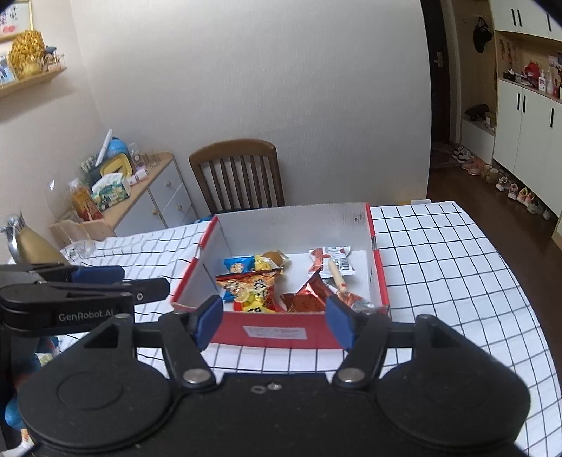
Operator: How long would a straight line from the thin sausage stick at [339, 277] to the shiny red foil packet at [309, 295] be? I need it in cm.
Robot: 5
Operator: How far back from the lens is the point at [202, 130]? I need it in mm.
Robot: 1092
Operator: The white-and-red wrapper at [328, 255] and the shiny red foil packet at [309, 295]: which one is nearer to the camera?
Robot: shiny red foil packet
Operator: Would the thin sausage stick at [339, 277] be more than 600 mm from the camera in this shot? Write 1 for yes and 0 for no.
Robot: 0
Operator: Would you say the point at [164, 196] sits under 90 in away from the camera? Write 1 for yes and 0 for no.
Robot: 1
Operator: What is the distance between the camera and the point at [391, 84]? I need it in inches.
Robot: 36
